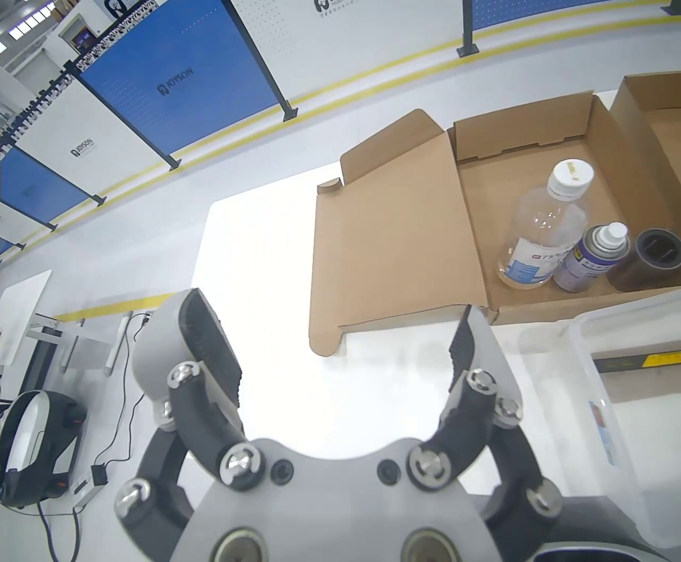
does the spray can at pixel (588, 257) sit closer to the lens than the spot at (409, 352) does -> yes
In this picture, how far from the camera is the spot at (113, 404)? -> around 157.8cm
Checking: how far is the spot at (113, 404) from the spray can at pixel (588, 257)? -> around 231.3cm
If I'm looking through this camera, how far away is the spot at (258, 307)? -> around 49.5cm
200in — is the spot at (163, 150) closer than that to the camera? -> yes
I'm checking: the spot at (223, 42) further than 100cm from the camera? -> yes
